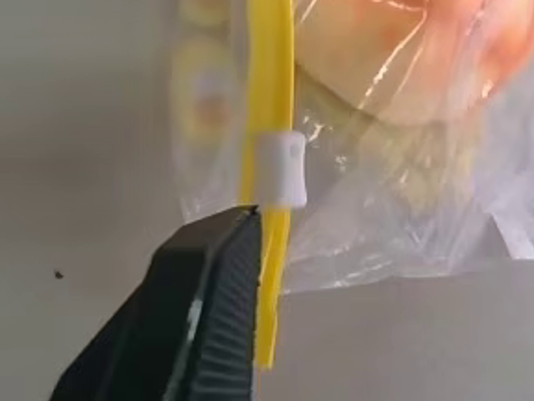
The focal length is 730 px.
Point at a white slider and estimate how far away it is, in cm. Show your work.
Pixel: (276, 169)
Endpoints: (279, 132), (279, 209)
Size in pixels = 209 - 132 = 77 px
Actual size ≈ 1.1 cm
Depth = focal length · actual size / size in pixels = 730 · 1.1 / 77 = 10.4 cm
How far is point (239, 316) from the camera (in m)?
0.083
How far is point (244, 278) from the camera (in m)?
0.090
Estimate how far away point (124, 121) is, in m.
0.131
